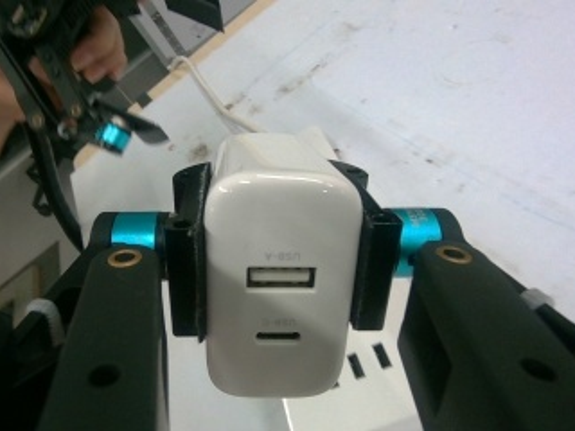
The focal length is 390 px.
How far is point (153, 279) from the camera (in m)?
0.072
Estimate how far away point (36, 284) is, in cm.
175.7
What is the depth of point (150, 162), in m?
0.470
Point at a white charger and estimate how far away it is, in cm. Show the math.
Location: (284, 203)
Edge pixels: (207, 264), (354, 264)
Size in the image = 354 - 207 = 147 px
Physical size ≈ 3.3 cm
Depth = focal length * physical size / size in the image = 390 * 3.3 / 147 = 8.8 cm
